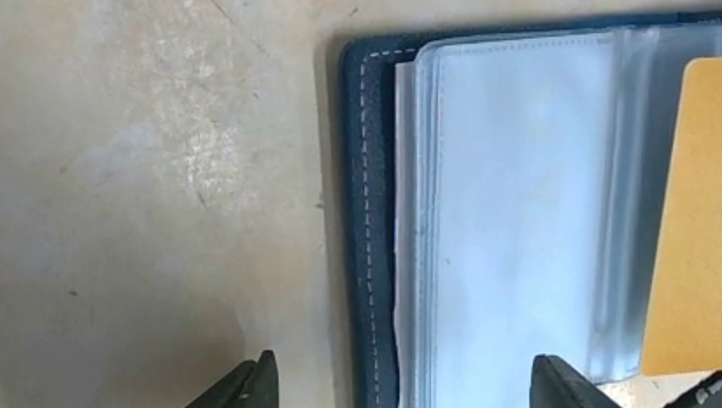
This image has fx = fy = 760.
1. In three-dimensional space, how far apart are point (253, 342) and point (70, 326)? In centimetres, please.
3.5
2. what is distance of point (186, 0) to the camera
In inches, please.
5.1
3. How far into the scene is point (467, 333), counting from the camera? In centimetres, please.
16.9
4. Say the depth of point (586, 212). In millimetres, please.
185
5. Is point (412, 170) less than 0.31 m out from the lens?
yes
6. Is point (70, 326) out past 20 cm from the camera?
no
